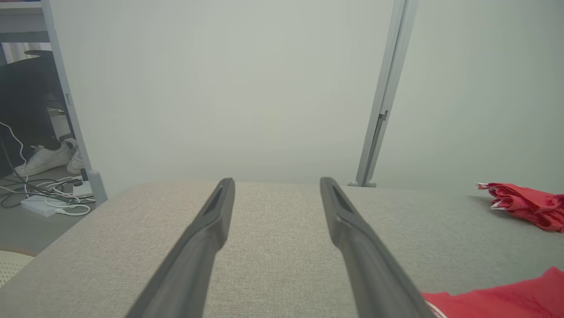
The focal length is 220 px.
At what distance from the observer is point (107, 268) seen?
25.5 centimetres

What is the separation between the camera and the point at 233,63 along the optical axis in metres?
0.648

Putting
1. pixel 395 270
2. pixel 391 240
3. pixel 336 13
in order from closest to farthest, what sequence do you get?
pixel 395 270, pixel 391 240, pixel 336 13

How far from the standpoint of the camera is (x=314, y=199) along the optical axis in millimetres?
425

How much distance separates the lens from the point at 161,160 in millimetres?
761

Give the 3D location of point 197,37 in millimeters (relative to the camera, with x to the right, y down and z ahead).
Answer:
(-243, -378, 619)

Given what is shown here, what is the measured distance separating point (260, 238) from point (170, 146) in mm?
583

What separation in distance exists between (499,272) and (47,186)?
1714 mm

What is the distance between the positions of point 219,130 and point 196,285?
2.311 feet

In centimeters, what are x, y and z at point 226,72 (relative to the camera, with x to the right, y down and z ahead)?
(-16.5, -29.0, 65.7)

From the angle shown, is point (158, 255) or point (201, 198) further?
point (201, 198)

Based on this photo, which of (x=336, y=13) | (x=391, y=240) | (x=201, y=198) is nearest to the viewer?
(x=391, y=240)

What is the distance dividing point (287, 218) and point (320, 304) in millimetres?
149

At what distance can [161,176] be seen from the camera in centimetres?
78.4

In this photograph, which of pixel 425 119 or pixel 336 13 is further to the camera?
pixel 425 119

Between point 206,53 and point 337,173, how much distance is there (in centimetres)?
58.0

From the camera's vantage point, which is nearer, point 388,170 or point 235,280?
point 235,280

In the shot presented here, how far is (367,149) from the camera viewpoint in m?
0.762

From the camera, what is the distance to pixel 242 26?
0.611 meters

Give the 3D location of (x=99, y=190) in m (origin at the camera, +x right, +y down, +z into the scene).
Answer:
(-0.696, 0.087, 0.810)

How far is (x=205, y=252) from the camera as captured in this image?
0.068m

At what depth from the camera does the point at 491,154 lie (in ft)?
2.525

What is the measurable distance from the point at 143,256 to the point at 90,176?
0.736 m
